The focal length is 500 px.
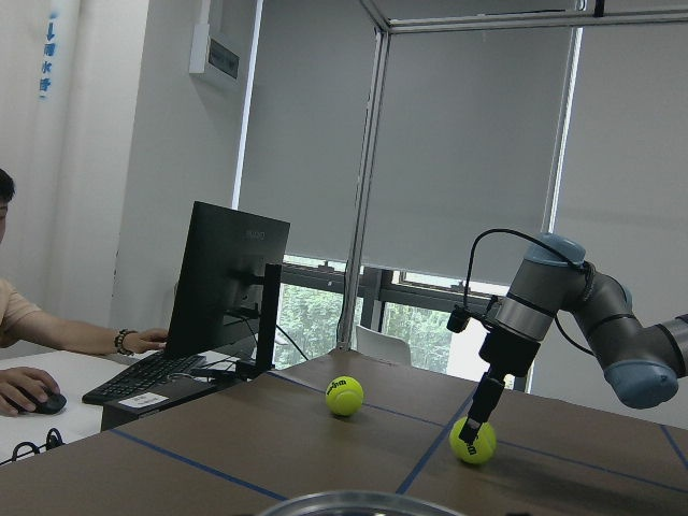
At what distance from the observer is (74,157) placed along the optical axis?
2130 mm

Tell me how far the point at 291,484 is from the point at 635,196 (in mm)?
2090

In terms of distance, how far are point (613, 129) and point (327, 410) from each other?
6.423 feet

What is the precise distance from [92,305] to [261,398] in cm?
149.4

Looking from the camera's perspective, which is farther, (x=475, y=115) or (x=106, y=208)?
(x=475, y=115)

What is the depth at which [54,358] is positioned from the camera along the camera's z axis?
1299 mm

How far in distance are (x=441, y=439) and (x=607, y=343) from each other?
317 mm

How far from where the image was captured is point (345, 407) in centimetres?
86.6

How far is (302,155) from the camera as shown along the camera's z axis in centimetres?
276.1

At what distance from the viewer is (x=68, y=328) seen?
4.650 feet

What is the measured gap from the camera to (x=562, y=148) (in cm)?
227.7

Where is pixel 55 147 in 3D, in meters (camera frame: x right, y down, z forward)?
(-1.215, -0.473, 2.094)

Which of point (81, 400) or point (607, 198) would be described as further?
point (607, 198)

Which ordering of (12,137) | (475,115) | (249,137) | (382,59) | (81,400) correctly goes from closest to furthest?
(81,400), (382,59), (12,137), (475,115), (249,137)

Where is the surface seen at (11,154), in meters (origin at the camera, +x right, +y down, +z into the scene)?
(-1.342, -0.427, 2.003)

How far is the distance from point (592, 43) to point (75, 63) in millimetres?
2269

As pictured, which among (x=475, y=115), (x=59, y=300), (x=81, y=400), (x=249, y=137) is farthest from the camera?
(x=249, y=137)

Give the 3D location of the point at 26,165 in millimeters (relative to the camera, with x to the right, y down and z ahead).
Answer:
(-1323, -396, 2070)

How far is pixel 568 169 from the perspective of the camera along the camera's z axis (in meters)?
2.246

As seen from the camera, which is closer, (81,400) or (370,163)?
(81,400)

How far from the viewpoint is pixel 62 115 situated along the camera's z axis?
2109 millimetres

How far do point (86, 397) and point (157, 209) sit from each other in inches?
53.53

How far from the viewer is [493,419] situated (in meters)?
0.978
